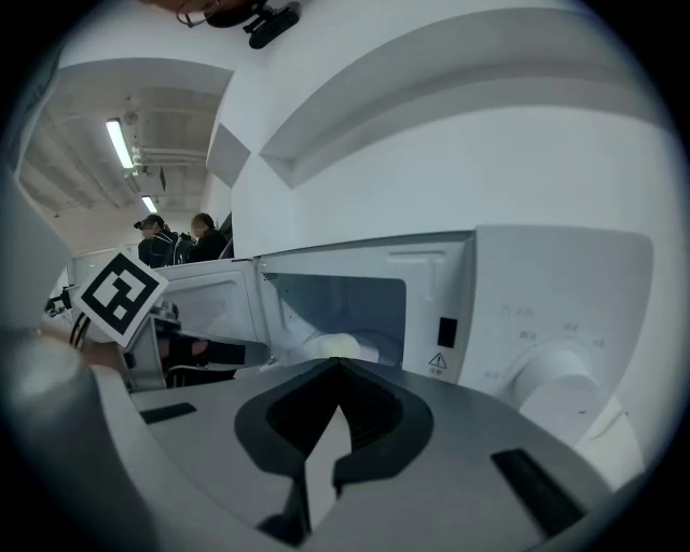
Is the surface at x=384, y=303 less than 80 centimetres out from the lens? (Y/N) Y.
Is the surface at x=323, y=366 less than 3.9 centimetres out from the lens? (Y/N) N.
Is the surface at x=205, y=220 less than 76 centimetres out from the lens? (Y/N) N.
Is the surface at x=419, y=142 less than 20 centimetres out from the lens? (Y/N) N.
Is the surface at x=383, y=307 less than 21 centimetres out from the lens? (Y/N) N.
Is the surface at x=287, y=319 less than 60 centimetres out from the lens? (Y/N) Y.
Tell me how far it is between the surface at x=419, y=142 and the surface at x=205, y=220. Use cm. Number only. 211.0
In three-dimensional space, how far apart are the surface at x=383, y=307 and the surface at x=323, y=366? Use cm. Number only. 34.1
